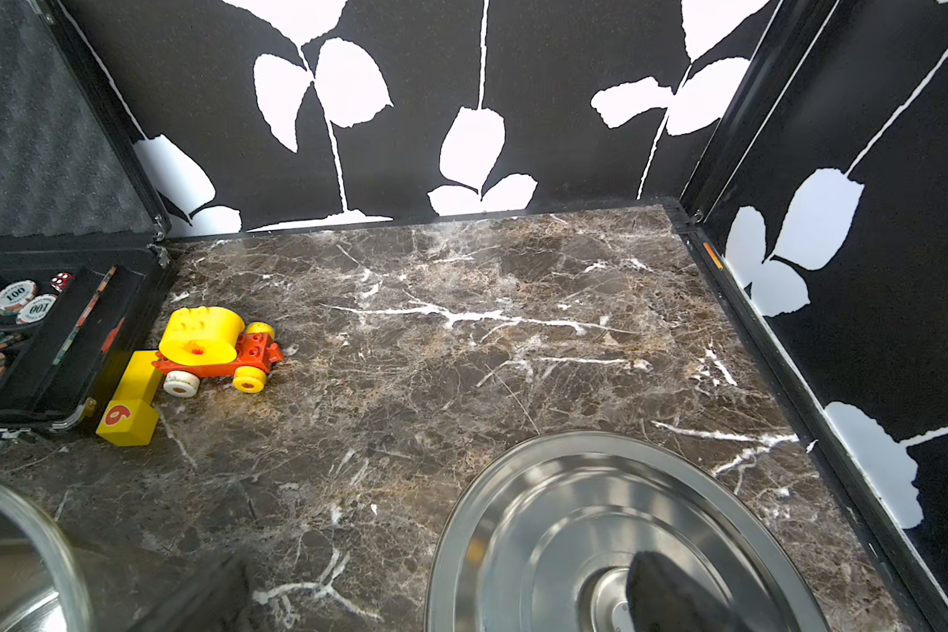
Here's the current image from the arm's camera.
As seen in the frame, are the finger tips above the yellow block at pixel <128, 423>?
no
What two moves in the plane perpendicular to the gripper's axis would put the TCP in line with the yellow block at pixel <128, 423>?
26.1 cm to the left, 11.5 cm down
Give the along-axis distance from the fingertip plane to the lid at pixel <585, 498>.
16.1 cm
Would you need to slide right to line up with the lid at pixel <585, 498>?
yes
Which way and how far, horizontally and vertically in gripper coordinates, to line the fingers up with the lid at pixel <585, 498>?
11.6 cm to the right, 14.8 cm down
